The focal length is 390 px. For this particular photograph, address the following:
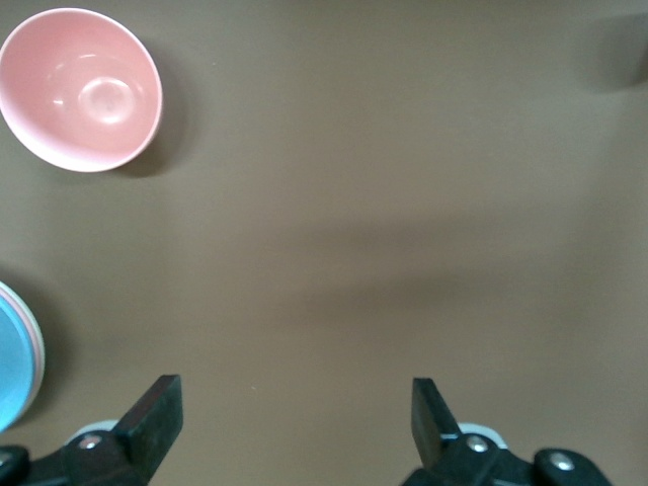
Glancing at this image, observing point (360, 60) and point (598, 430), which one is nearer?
point (360, 60)

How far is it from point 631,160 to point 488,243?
20.1 cm

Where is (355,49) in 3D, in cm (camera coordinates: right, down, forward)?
(3.1, -20.5, 40.9)

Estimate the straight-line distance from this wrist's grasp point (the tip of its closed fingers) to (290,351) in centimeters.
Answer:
29.9

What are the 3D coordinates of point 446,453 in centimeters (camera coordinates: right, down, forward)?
(3.2, 5.6, 10.4)

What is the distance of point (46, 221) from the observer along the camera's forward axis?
1.317 feet

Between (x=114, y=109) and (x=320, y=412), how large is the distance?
1.318 feet

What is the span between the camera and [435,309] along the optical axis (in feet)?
1.529

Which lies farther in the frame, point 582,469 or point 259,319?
point 259,319

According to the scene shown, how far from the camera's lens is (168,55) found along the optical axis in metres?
0.390

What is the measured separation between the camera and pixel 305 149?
0.419 meters

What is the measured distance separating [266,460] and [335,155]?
37.2cm

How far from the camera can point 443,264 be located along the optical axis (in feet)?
1.501

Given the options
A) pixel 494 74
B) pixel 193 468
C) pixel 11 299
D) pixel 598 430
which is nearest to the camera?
pixel 11 299

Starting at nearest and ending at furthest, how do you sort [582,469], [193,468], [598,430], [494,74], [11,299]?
[582,469], [11,299], [494,74], [193,468], [598,430]

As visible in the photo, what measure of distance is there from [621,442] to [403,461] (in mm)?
305

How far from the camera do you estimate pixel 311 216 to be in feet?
1.412

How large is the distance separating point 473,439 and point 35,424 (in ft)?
1.689

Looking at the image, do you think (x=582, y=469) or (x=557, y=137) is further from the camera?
(x=557, y=137)

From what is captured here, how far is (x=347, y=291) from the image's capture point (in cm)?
44.9

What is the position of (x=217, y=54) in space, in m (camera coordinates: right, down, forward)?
(-0.111, -0.193, 0.395)

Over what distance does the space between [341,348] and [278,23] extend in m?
0.360

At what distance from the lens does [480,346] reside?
48.1cm

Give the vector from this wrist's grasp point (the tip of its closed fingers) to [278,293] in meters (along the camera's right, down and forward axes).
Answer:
(-0.043, -0.005, 0.277)

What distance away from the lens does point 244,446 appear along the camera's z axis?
46.8 cm

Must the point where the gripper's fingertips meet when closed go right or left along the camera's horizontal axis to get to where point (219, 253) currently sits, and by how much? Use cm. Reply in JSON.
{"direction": "left", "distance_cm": 10.6}

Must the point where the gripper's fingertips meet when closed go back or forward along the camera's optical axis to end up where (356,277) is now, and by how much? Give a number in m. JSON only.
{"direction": "forward", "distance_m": 0.284}
